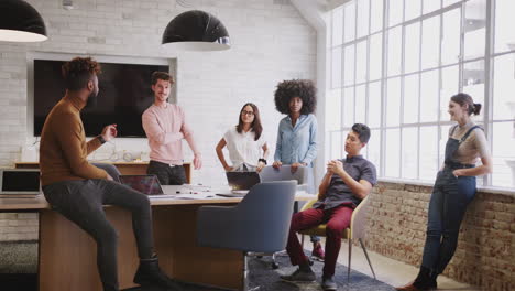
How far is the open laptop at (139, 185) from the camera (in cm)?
411.5
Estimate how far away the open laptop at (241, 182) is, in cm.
441.4
